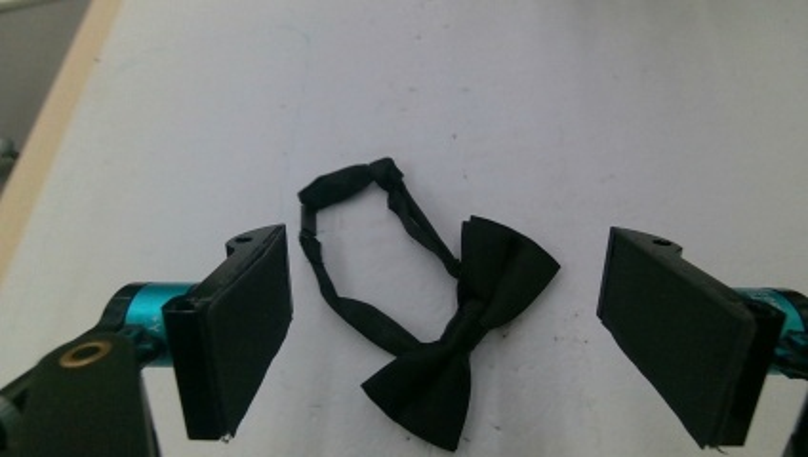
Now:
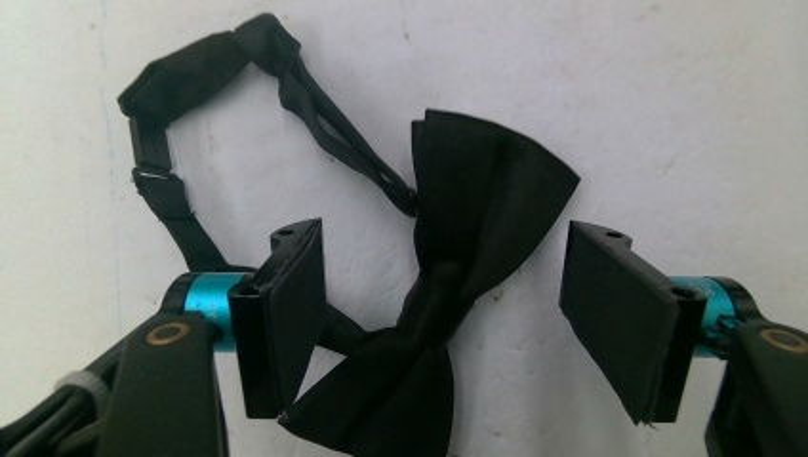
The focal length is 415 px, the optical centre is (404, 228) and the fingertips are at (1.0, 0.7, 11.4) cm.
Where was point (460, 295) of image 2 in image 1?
[480, 323]
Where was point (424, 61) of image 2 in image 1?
[474, 191]
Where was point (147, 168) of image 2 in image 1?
[305, 232]
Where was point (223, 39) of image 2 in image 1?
[361, 168]
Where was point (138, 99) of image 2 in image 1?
[308, 195]
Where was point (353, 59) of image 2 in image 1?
[432, 186]
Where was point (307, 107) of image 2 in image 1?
[404, 210]
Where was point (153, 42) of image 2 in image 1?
[319, 166]
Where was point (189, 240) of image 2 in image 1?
[320, 277]
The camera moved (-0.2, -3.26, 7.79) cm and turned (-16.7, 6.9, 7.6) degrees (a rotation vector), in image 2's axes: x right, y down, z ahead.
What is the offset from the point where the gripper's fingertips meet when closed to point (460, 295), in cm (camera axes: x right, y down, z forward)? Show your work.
In image 1: (480, 323)
Lens distortion: small
Without the rotation = (480, 323) rotated by (16.7, -6.9, -7.6) degrees = (432, 193)
Parallax in y = 193 − 295 = -102 px
Pixels from centre = 193 − 228 = -35 px
Depth = (focal length × move down − pixels from centre × move ahead) ÷ parallax = (415 × (-3.26) − (-35) × 7.79) ÷ (-102) = (-1352.9 − (-272.65)) ÷ (-102) = -1080.25 ÷ (-102) = 10.6 cm
Right of the camera = (x − centre x) × depth ÷ focal length = (460 − 404) × 10.6 ÷ 415 = 1.4 cm
Down from the camera = (y − centre y) × depth ÷ focal length = (295 − 228) × 10.6 ÷ 415 = 1.7 cm
From the fingertips = (right, down, depth) − fingertips = (1.4, 1.7, 10.6) − (1.0, 0.7, 11.4) = (0.4, 1.0, -0.8) cm
Would the fingertips close on that exact spot? yes
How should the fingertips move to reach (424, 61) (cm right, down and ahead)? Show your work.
In image 1: (474, 191)
Lens distortion: small
Without the rotation = (474, 191) rotated by (16.7, -6.9, -7.6) degrees = (412, 57)
Parallax in x = 412 − 424 = -12 px
Pixels from centre = 412 − 404 = 8 px
Depth = (focal length × move right − pixels from centre × move ahead) ÷ parallax = (415 × (-0.2) − 8 × 7.79) ÷ (-12) = (-83 − 62.32) ÷ (-12) = -145.32 ÷ (-12) = 12.1 cm
Right of the camera = (x − centre x) × depth ÷ focal length = (424 − 404) × 12.1 ÷ 415 = 0.6 cm
Down from the camera = (y − centre y) × depth ÷ focal length = (61 − 228) × 12.1 ÷ 415 = -4.9 cm
From the fingertips = (right, down, depth) − fingertips = (0.6, -4.9, 12.1) − (1.0, 0.7, 11.4) = (-0.4, -5.6, 0.7) cm
Would the fingertips close on that exact spot? no
